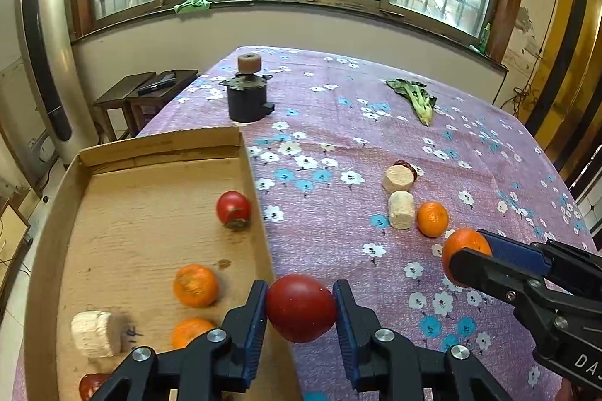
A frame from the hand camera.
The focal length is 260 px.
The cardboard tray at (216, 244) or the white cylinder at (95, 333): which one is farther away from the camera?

The cardboard tray, by depth.

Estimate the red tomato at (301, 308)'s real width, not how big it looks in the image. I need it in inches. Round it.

Probably around 1 inch.

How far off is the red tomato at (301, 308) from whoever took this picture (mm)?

Its depth is about 99 millimeters.

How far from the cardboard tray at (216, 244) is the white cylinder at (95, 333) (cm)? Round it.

Somewhere around 13 centimeters.

